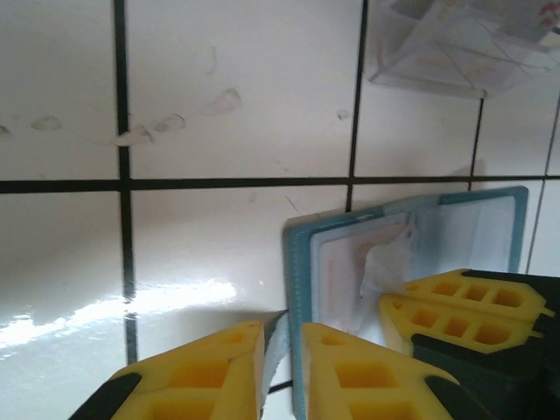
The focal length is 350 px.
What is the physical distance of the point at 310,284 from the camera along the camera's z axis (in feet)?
0.518

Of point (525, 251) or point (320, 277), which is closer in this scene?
point (320, 277)

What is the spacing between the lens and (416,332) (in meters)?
0.128

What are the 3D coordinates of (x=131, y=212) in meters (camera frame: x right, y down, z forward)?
(-0.050, 0.000, 0.118)

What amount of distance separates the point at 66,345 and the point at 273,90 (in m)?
0.118

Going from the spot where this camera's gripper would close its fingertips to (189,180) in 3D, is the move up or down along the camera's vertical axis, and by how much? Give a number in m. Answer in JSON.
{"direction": "up", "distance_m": 0.046}

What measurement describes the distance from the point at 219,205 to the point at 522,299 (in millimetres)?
117

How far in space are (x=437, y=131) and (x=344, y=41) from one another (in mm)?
79

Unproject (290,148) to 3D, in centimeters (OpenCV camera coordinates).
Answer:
(0.5, -2.7, 14.5)

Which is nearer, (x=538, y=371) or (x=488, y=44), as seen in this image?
(x=538, y=371)

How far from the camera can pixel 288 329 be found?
16.1cm

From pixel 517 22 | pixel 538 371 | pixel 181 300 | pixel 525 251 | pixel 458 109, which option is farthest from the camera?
pixel 525 251

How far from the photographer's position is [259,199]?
14.2 centimetres

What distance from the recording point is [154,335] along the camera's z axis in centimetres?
13.0

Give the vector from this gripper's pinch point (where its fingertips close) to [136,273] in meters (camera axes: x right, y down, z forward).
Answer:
(-0.052, -0.012, 0.029)

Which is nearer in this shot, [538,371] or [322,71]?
[538,371]

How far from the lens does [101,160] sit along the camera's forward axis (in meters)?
0.110

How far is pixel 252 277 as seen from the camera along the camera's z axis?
0.148 m

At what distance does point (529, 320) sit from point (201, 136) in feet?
0.423

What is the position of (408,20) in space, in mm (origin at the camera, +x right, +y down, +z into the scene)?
(62, -91, 163)

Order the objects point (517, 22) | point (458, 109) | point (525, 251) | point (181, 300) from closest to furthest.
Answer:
1. point (181, 300)
2. point (517, 22)
3. point (458, 109)
4. point (525, 251)

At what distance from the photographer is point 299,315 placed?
0.158 meters

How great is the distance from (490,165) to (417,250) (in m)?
0.085

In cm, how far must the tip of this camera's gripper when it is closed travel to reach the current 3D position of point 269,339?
6.4

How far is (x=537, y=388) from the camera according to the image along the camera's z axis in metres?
0.099

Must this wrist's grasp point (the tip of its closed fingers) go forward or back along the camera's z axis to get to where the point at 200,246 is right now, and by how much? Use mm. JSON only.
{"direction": "forward", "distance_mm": 39}
